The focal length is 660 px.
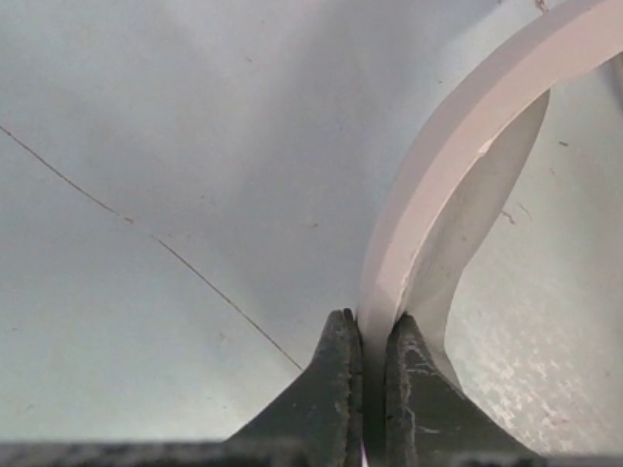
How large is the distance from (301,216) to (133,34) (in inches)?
2.32

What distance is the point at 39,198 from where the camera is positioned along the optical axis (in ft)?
0.542

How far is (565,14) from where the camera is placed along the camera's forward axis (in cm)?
11.4

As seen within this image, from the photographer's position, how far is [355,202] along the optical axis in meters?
0.171

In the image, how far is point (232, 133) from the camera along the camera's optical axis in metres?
0.168

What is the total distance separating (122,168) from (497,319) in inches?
4.11

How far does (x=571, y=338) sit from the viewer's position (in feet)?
0.589

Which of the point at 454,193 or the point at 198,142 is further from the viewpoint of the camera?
the point at 198,142

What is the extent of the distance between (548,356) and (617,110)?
0.071 m

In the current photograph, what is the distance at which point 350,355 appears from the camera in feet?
0.374

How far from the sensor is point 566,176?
0.577ft

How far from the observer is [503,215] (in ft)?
0.574

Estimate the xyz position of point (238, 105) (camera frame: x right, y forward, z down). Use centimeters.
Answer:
(-1.7, 16.7, -3.1)

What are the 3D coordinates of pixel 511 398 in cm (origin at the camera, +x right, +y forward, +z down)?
(5.6, 17.9, 4.6)

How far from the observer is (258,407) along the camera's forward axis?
173 mm

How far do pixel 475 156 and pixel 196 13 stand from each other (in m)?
0.083

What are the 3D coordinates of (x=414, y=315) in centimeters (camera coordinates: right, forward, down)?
(2.2, 13.7, 1.7)

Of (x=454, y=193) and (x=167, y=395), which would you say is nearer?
(x=454, y=193)

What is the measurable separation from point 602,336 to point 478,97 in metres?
0.097

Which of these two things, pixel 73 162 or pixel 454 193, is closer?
pixel 454 193

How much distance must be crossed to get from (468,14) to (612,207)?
6.6 cm
